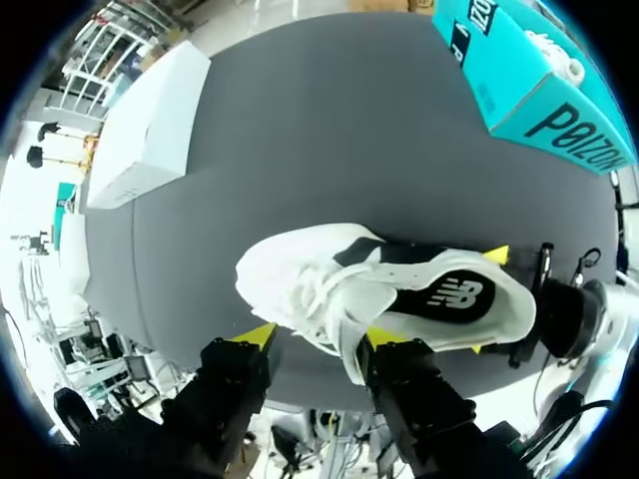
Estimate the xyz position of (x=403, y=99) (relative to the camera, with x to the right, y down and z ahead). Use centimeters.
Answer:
(10.8, -18.9, 21.0)

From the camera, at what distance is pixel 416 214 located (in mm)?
217

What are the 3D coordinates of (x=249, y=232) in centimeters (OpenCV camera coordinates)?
(-9.3, -1.7, 26.5)

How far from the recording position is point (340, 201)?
9.29 inches

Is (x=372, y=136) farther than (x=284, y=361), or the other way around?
(x=284, y=361)

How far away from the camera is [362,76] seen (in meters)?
0.219

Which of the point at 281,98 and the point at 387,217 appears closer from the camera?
the point at 387,217

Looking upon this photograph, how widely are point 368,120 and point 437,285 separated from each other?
20.6cm

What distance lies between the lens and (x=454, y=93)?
190 mm

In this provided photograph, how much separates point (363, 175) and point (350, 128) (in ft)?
0.211

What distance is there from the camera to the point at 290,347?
0.260 meters

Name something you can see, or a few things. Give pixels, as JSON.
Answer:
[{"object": "raised tongue", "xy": [345, 334]}]

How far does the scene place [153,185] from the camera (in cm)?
29.8

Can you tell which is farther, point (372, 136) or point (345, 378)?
point (345, 378)

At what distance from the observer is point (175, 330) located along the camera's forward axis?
1.050 ft

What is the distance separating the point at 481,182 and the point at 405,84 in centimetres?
16.3

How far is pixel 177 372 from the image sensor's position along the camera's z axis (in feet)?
4.314

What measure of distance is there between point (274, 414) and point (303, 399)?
81.8cm
